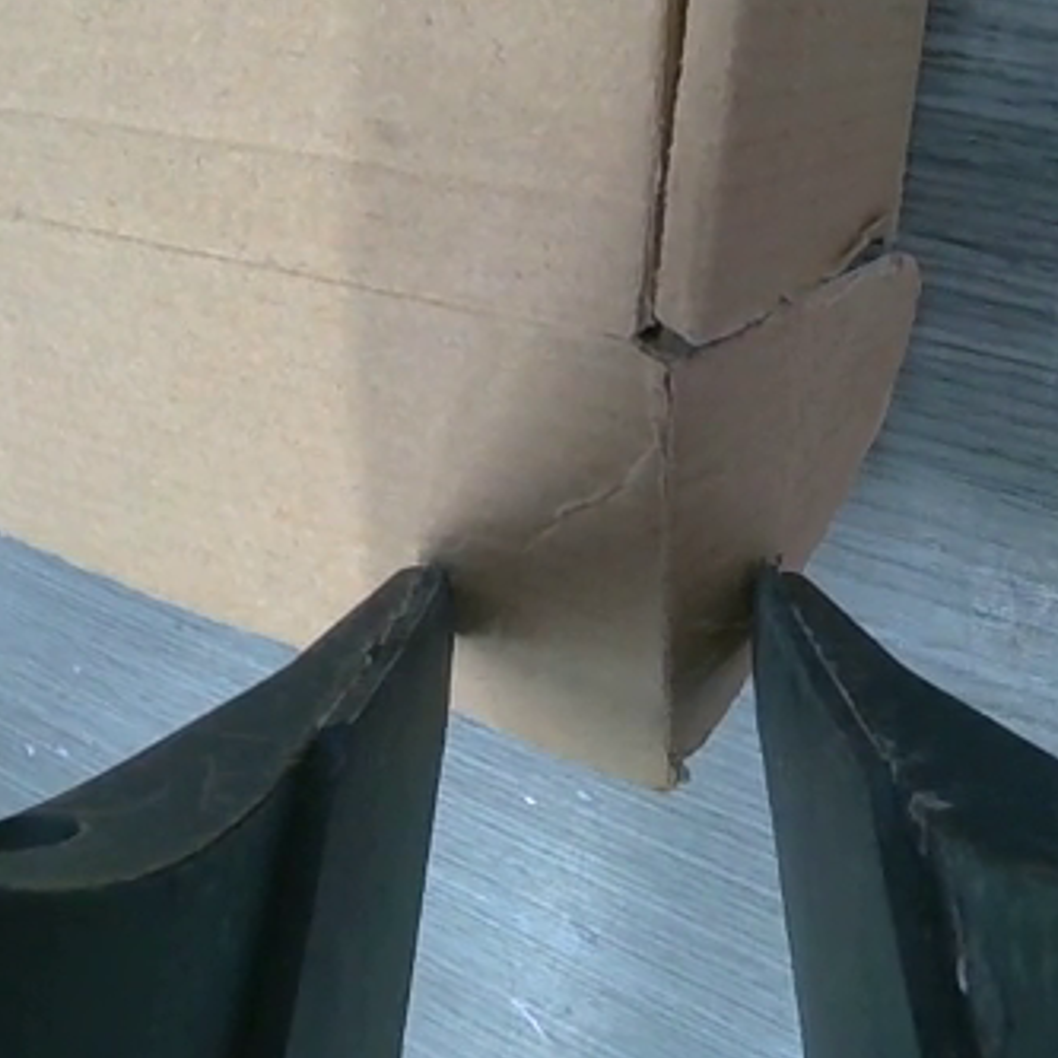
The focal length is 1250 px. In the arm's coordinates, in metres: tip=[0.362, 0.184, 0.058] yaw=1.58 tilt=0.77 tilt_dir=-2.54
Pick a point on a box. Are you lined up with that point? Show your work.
Box: at (268, 135)
Where the gripper would land, going straight down: (590, 586)
Offset right in the image ≈ -0.025 m
Offset up in the image ≈ 0.053 m
Image right, in the arm's axes = (cos(yaw), sin(yaw)) = (cos(1.58), sin(1.58)) = (-0.009, 1.000)
Image up, in the arm's axes = (-sin(yaw), cos(yaw)) = (-1.000, -0.009)
Move = offset right * image right + offset up * image up = -0.025 * (-0.009, 1.000) + 0.053 * (-1.000, -0.009) = (-0.053, -0.025) m
New position = tip + move = (0.362, 0.184) + (-0.053, -0.025) = (0.309, 0.159) m
Distance to move = sqrt((-0.053)^2 + (-0.025)^2) = 0.059 m
Lined up (within 0.02 m)? 0.059 >= 0.02, so no
